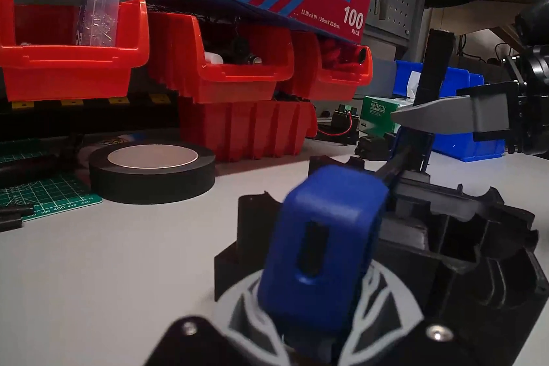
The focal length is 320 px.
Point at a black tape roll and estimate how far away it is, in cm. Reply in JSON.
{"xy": [148, 171], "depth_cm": 24.2}
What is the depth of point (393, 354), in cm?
7.0
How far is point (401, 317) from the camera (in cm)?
8.2
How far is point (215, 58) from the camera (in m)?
0.260
